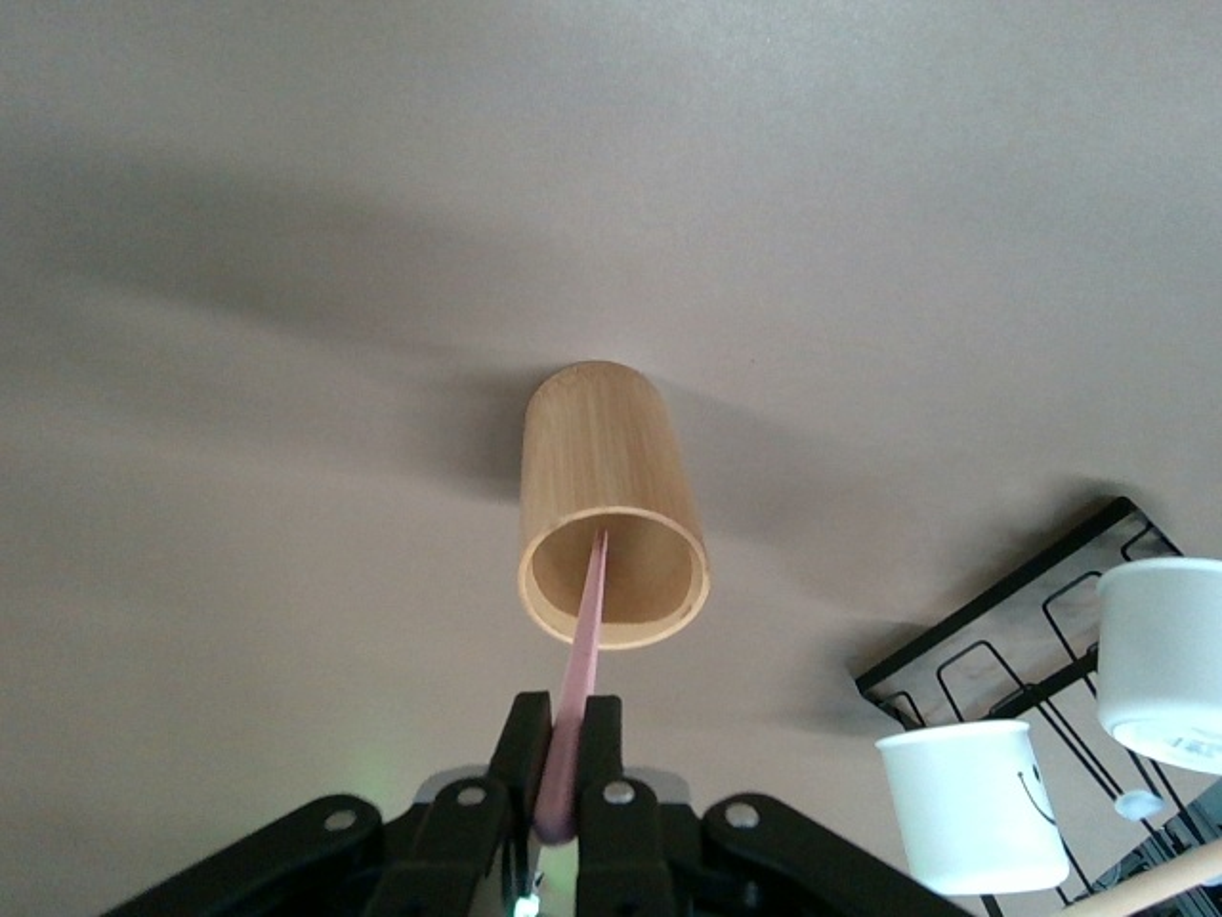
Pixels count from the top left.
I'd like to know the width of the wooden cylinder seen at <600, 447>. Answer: 0.073 m
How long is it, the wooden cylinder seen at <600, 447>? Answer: 0.141 m
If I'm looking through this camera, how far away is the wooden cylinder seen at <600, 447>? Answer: 0.318 m
